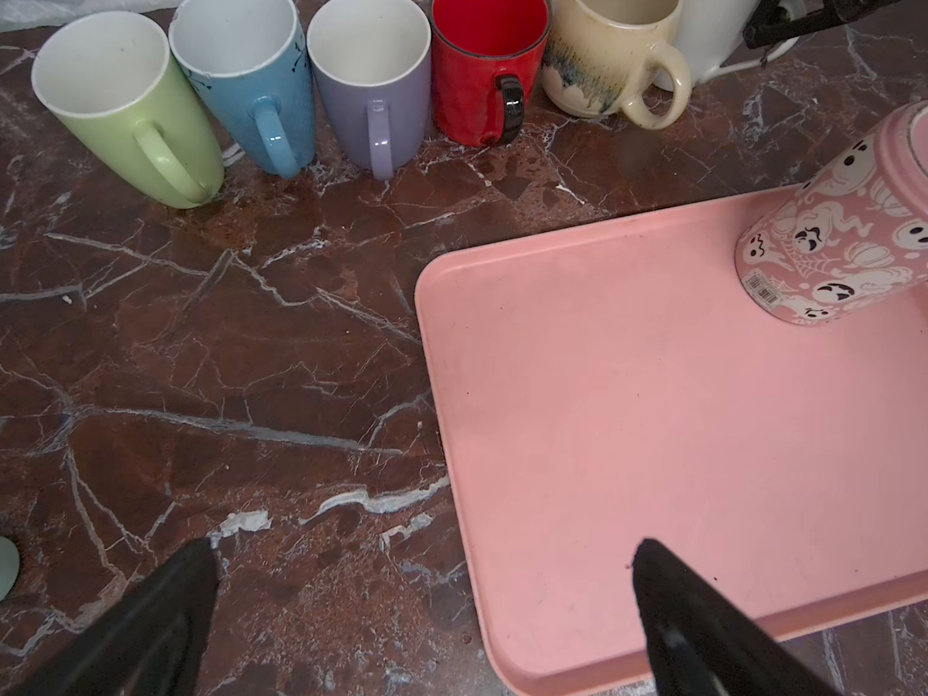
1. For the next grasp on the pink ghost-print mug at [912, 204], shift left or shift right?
right
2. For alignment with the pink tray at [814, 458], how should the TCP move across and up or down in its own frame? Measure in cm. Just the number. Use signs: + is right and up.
[26.1, -11.1]
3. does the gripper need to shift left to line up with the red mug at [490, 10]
No
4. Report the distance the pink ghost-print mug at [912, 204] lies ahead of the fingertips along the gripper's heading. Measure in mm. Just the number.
155
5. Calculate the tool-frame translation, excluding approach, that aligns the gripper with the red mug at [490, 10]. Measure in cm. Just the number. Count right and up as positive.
[4.9, 15.1]
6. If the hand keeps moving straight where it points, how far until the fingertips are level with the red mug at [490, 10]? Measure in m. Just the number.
0.335
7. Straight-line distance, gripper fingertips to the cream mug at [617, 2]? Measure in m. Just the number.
0.416
